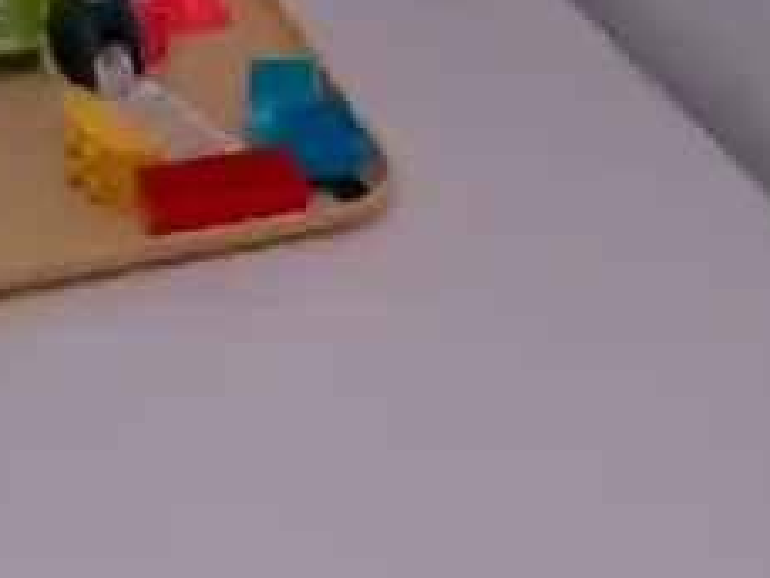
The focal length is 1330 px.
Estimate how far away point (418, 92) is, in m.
0.64
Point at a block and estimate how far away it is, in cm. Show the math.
Pixel: (230, 189)
Opposite edges: (138, 202), (304, 177)
Apparent size = √((304 − 138)² + (202 − 177)²) = 168 px
Actual size ≈ 6.9 cm
Distance = focal length × actual size ÷ apparent size = 1330 × 6.9 ÷ 168 = 54.6 cm
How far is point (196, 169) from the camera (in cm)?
54.3
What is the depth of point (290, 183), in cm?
54.4
